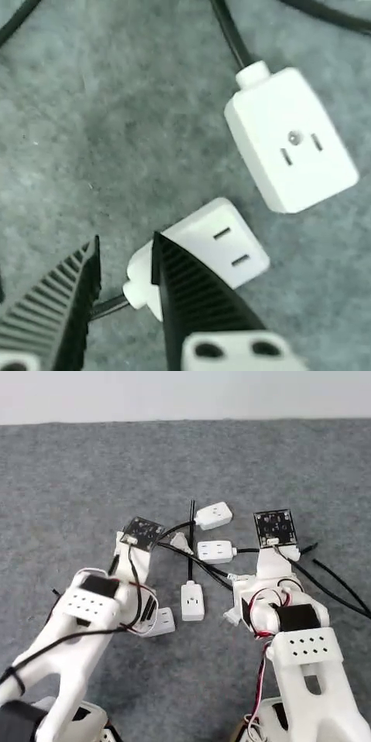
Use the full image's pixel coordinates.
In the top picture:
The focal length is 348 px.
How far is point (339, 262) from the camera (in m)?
0.153
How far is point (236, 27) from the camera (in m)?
0.142
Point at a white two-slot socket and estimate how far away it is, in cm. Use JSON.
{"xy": [218, 247], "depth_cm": 12.9}
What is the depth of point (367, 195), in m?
0.150
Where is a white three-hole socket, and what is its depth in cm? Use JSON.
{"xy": [291, 148], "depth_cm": 12.7}
